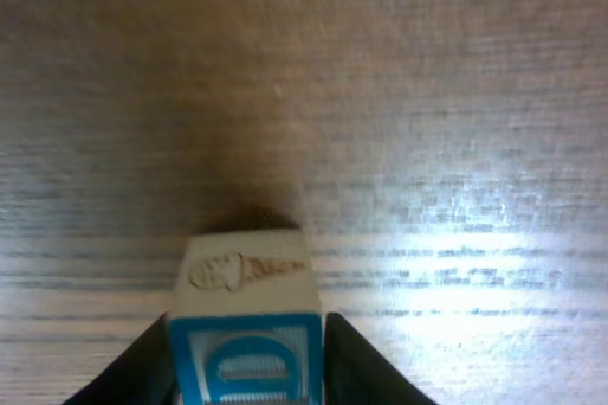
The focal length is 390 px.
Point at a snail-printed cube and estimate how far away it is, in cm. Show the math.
Pixel: (245, 323)
Edges: (168, 317), (319, 317)
Span in the image = 319 - 168 = 151 px
Actual span ~ 2.9 cm
Distance = focal length * actual span / span in the image = 390 * 2.9 / 151 = 7.5 cm
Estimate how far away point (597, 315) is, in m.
0.108
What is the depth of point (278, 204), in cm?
9.5
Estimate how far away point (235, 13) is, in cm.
7.8
